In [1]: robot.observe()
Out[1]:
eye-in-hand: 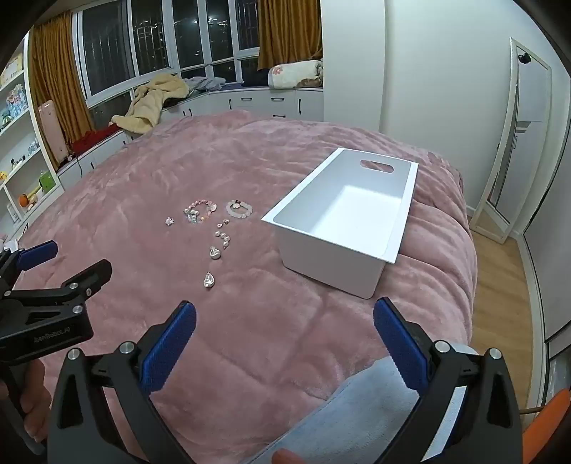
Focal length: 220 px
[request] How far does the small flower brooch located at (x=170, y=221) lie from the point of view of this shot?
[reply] 46.9 cm or so.
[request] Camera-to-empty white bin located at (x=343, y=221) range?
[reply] Its depth is about 42.6 cm.
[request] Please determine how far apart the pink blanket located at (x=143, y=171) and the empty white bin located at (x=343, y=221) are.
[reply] About 66.3 cm, straight-line.
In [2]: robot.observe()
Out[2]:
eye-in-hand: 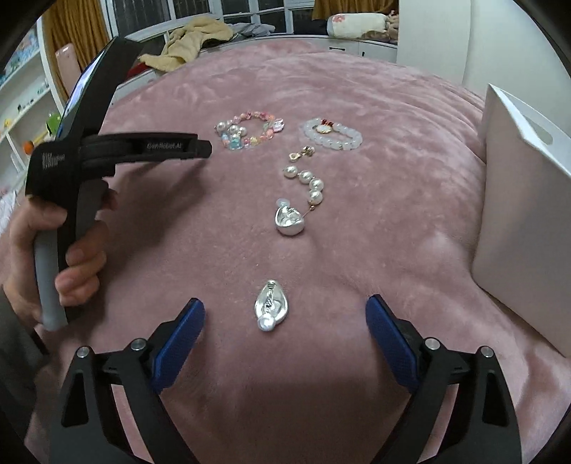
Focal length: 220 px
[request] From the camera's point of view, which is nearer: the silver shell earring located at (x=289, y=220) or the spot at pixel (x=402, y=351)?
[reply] the spot at pixel (x=402, y=351)
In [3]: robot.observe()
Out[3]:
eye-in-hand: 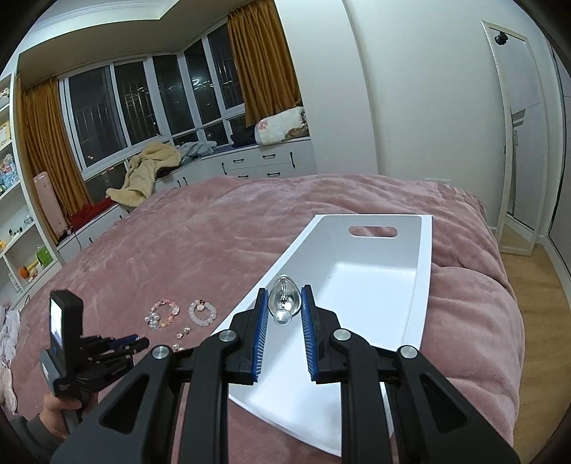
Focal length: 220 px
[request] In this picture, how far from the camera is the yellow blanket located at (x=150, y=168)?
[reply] 176.9 cm, roughly.
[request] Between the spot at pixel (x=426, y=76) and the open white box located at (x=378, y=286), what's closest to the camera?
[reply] I'd say the open white box located at (x=378, y=286).
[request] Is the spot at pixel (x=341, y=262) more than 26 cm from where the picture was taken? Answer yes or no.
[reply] Yes
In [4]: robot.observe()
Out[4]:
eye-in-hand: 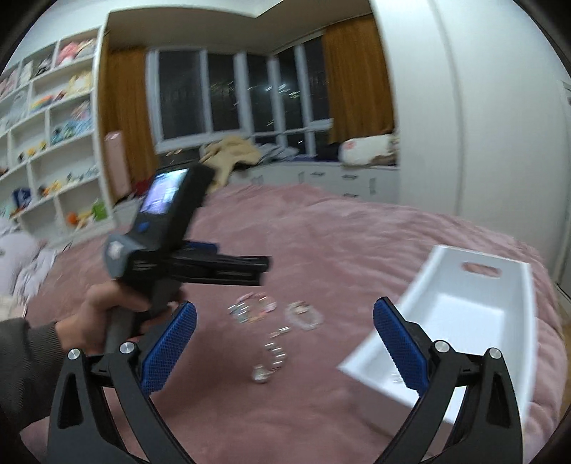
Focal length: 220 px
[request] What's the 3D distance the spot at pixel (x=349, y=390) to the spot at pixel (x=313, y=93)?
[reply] Straight line: 291.0 cm.
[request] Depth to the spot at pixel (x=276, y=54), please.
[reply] Around 238.1 cm.
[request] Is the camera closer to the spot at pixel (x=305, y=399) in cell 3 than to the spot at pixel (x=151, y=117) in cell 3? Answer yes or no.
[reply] Yes
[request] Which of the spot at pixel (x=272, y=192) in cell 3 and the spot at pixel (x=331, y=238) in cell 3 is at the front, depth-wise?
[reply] The spot at pixel (x=331, y=238) in cell 3 is closer.
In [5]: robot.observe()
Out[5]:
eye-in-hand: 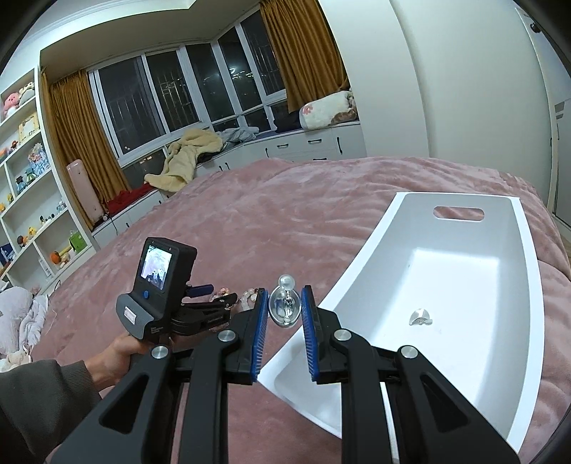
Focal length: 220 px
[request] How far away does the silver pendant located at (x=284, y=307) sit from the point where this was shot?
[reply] Maybe 11.2 cm.
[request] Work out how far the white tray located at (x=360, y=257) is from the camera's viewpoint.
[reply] 20.3 cm or so.
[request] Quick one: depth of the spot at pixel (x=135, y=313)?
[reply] The spot at pixel (x=135, y=313) sits about 18.9 cm away.
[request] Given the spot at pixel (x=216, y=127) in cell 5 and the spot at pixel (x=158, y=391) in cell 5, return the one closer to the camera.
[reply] The spot at pixel (x=158, y=391) in cell 5 is nearer the lens.
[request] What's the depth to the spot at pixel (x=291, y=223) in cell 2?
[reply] Maybe 14.5 cm.
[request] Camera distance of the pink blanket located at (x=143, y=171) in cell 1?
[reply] It's about 61.7 cm away.
